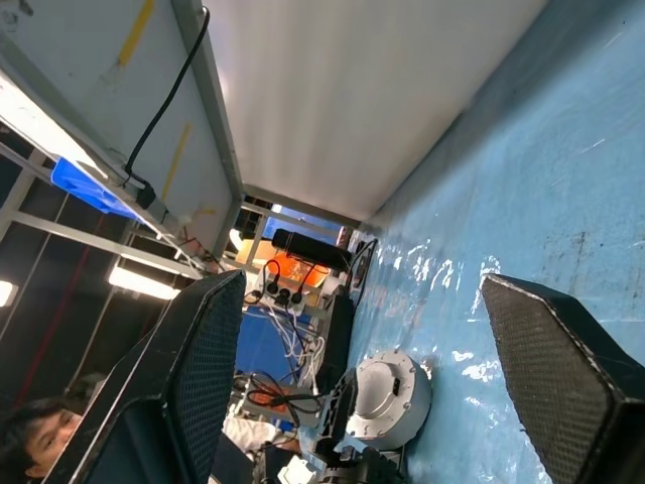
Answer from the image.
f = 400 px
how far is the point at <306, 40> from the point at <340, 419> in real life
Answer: Straight line: 53.0 cm.
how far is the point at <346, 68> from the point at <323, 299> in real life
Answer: Straight line: 67.2 cm.
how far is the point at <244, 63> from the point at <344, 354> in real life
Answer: Straight line: 58.5 cm.
